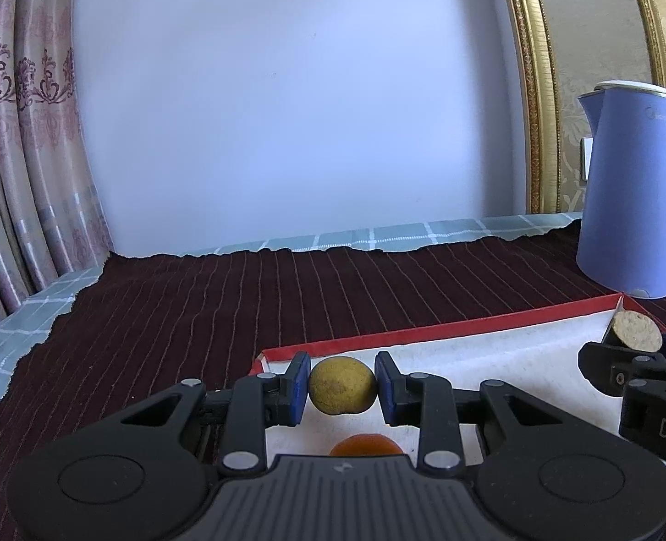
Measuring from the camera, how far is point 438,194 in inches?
29.25

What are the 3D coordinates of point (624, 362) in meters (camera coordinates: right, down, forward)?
(0.127, 0.040, 0.105)

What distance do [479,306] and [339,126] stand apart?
0.560m

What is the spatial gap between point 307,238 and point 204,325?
25.7 cm

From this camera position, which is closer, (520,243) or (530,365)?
(530,365)

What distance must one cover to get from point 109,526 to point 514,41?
76.4 centimetres

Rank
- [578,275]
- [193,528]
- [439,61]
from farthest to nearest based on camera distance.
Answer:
[439,61] → [578,275] → [193,528]

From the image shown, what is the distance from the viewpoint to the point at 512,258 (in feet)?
1.265

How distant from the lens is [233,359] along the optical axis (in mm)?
293

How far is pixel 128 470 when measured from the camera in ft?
0.163

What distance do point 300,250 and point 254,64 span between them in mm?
507

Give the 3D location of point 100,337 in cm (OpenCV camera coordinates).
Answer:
(-29.2, 8.2, 35.1)

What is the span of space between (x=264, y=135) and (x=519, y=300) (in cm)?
67.1

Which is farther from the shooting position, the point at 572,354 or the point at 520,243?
the point at 520,243

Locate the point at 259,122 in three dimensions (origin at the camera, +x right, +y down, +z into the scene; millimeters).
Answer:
(-176, -351, 748)

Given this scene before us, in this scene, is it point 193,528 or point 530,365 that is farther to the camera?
point 530,365

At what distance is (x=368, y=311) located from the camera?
0.334 meters

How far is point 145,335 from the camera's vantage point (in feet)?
1.136

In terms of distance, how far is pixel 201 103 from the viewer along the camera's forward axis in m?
0.747

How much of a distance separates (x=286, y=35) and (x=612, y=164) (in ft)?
2.300

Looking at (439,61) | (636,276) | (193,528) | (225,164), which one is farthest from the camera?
(225,164)

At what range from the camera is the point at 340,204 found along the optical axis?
80.0 centimetres

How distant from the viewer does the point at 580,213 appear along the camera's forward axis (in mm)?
522
